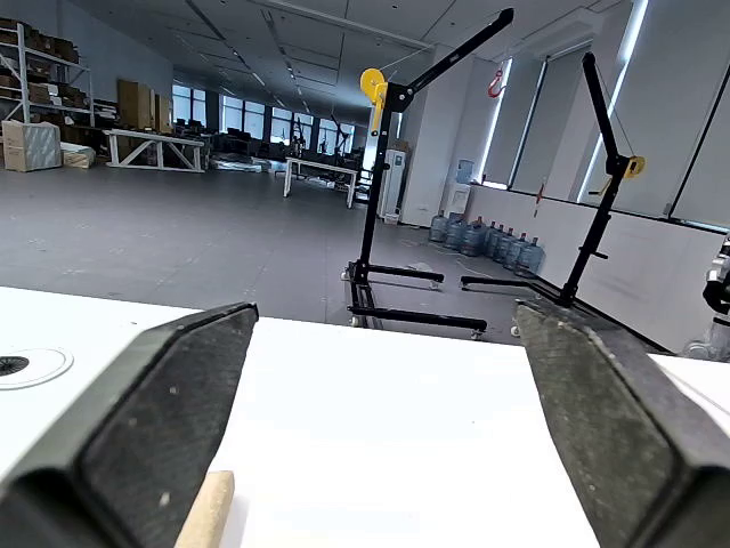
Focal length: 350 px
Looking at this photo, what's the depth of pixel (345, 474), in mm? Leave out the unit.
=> 238
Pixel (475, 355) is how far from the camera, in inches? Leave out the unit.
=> 17.0
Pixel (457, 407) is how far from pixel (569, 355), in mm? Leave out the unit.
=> 276
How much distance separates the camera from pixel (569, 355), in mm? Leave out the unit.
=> 73
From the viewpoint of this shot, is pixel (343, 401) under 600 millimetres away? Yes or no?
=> yes
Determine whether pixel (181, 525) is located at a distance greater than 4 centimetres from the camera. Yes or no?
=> yes
